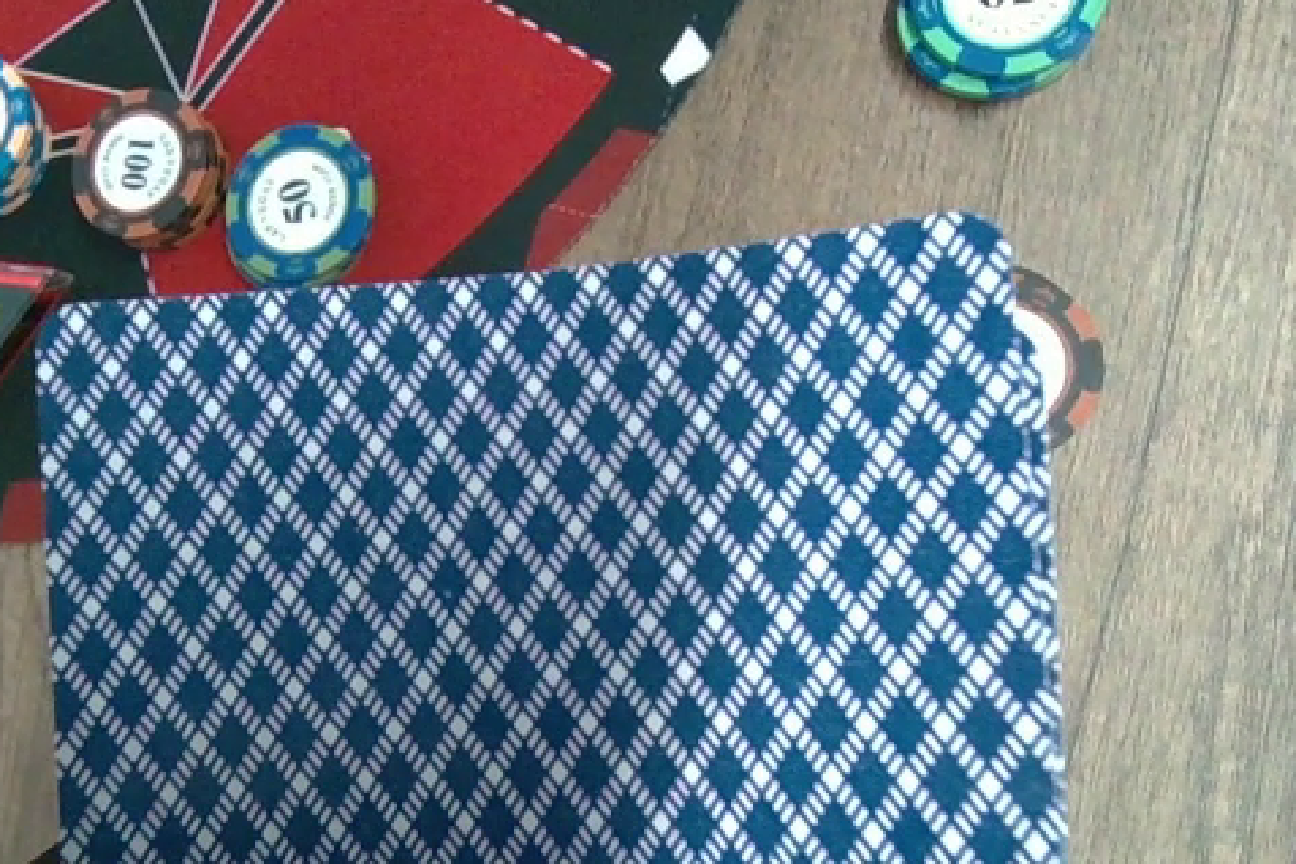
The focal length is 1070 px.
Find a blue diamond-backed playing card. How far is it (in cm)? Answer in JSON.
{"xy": [552, 648], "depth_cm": 6.2}
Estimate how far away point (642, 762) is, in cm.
6.1
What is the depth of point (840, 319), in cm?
6.1
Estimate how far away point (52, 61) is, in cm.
30.1
